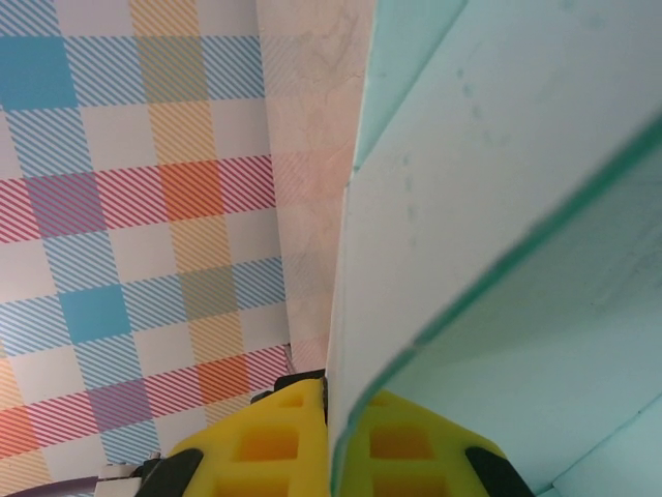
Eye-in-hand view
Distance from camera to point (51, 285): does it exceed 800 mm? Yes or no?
no
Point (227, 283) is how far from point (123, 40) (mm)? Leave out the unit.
384
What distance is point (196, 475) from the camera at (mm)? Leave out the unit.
55
